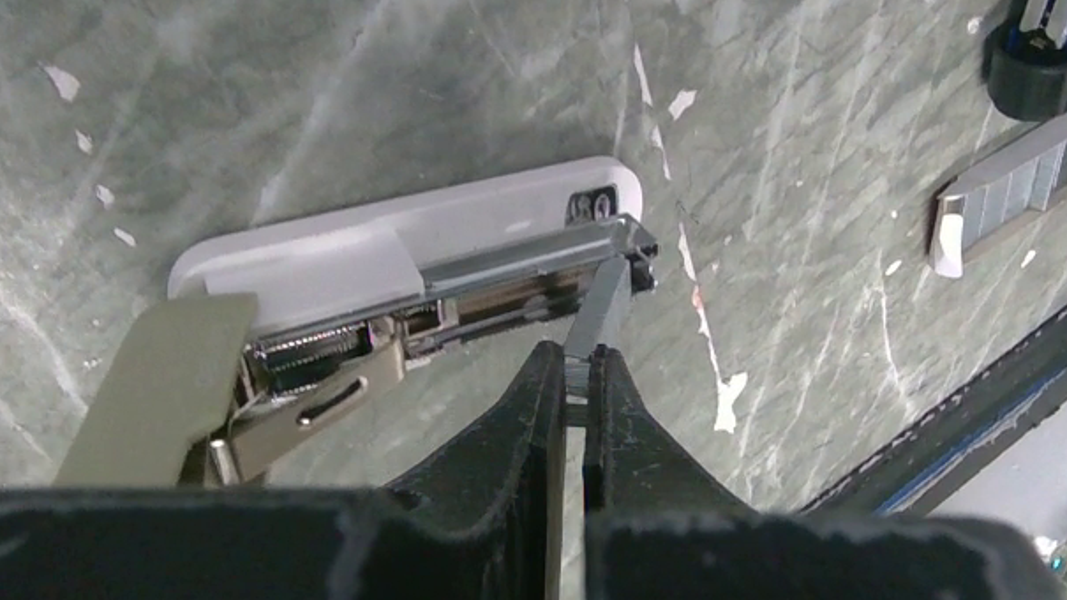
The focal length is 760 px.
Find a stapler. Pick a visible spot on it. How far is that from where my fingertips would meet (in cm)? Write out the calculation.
Where the fingertips would meet: at (584, 359), depth ≈ 14.9 cm
Stapler: at (323, 300), depth ≈ 14.2 cm
Ahead = object depth − fingertip depth = 14.2 − 14.9 = -0.7 cm
Right of the fingertips ≈ -4.8 cm
Down from the fingertips ≈ -1.2 cm
Total distance = √(ahead² + right² + down²) = √((-0.7)² + (-4.8)² + (-1.2)²) = 5.0 cm
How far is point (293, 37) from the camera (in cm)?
13.7
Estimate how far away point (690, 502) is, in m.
0.076
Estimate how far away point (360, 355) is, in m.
0.144
